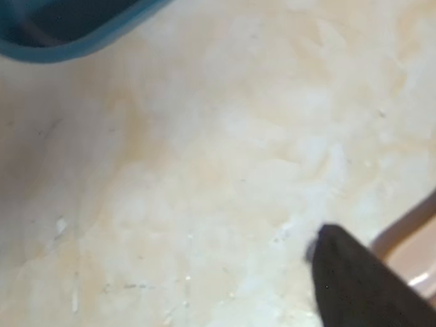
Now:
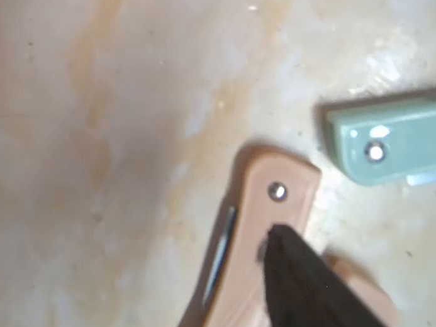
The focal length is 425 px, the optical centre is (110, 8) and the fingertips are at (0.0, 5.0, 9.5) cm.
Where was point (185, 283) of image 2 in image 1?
[426, 185]
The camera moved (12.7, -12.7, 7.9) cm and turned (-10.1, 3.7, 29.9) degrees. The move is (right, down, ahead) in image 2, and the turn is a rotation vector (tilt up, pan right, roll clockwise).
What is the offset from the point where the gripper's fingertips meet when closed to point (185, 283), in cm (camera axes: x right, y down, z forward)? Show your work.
Same point in image 1: (426, 185)
Lens distortion: small
Without the rotation = (426, 185) rotated by (10.1, -3.7, -29.9) degrees = (404, -59)
Parallax in y = -59 − 283 = -342 px
Pixels from centre = -59 − 8 = -67 px
Depth = (focal length × move down − pixels from centre × move ahead) ÷ parallax = (425 × (-12.7) − (-67) × 7.9) ÷ (-342) = (-5397.5 − (-529.3)) ÷ (-342) = -4868.2 ÷ (-342) = 14.2 cm
Right of the camera ≈ 2.5 cm
Down from the camera ≈ 8.6 cm
Offset = (right, down, depth) − fingertips = (2.5, 8.6, 14.2) − (0.0, 5.0, 9.5) = (2.5, 3.6, 4.7) cm
Is that point where the fingertips would close? no
